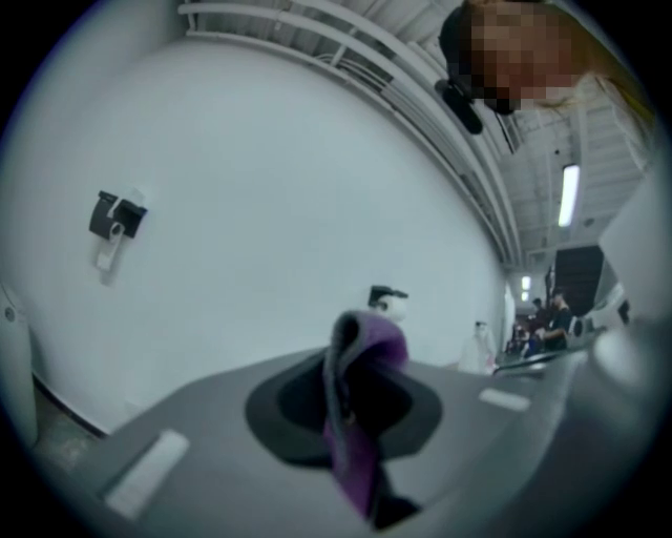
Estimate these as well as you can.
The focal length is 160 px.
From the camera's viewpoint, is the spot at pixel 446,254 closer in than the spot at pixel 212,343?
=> no
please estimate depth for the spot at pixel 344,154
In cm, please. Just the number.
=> 70.3
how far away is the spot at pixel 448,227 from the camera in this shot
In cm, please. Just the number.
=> 118.3
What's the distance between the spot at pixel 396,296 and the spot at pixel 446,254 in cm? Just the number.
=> 80.7
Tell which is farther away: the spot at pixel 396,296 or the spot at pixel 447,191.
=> spot at pixel 447,191
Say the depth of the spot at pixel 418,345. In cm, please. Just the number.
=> 85.8
